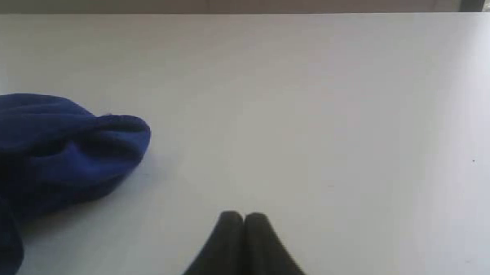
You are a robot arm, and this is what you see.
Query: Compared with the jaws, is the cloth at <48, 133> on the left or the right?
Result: Left, that's it.
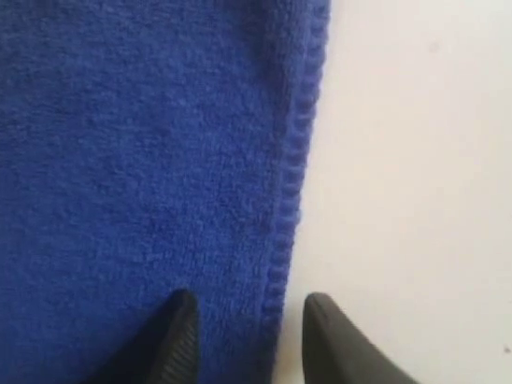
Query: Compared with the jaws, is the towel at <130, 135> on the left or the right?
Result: Left, that's it.
